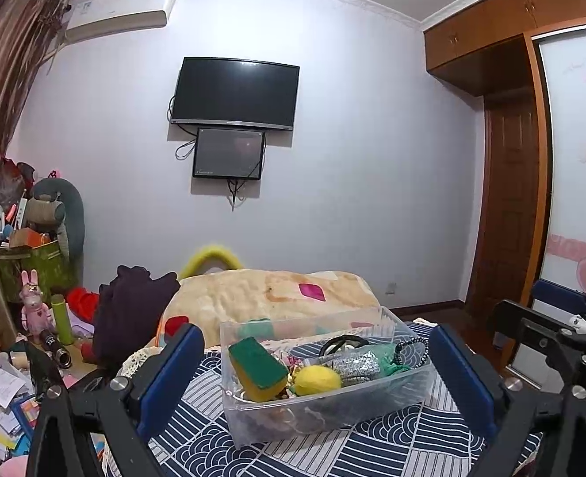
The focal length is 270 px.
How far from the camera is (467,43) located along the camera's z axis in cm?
124.0

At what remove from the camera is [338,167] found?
5.598ft

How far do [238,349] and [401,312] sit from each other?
6.785ft

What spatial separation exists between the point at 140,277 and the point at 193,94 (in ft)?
3.597

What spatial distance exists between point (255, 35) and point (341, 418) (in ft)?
6.378

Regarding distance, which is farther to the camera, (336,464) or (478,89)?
(478,89)

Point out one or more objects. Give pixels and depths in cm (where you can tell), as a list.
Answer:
- yellow pom-pom (316, 379): 24.5 cm
- silver glittery pouch (356, 366): 26.8 cm
- television (235, 93): 140.7 cm
- green-and-yellow sponge (258, 368): 23.8 cm
- cream blanket (268, 292): 84.6 cm
- black band (342, 343)

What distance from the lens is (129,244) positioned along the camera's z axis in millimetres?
1471

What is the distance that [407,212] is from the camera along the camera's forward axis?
74.37 inches

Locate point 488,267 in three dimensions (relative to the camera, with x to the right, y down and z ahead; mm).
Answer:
(1662, 238, 1880)

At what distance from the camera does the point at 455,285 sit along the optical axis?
2170 mm

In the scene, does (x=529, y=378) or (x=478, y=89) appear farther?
(x=478, y=89)

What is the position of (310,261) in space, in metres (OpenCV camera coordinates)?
(0.112, 0.150, 1.774)

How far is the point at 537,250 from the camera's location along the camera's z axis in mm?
951

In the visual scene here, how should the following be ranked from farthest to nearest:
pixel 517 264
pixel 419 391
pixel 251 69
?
pixel 517 264 → pixel 251 69 → pixel 419 391

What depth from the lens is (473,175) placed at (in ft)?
6.599

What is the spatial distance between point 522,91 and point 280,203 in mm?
2195

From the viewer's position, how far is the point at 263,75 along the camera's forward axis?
1420 mm
